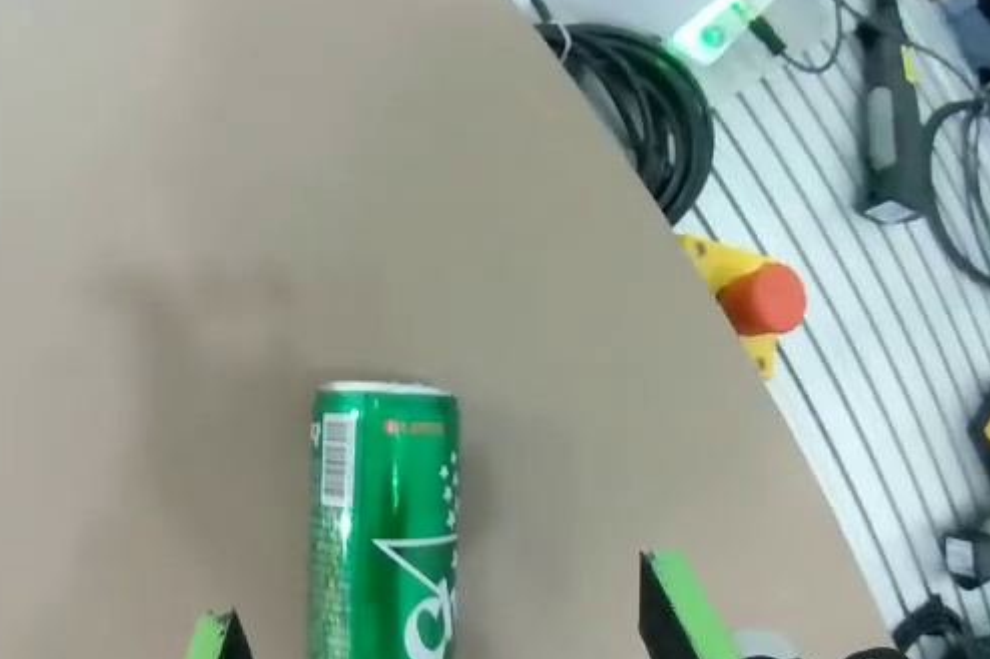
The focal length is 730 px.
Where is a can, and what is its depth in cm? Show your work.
Position in the image: (385, 437)
Opposite edges: (308, 576), (455, 579)
Span in the image = √((455 - 308)² + (579 - 576)²) = 147 px
True span ≈ 4.9 cm
Depth = focal length × true span / span in the image = 730 × 4.9 / 147 = 24.3 cm
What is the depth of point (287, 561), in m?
0.267
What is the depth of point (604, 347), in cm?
29.7
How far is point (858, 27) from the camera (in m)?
0.482
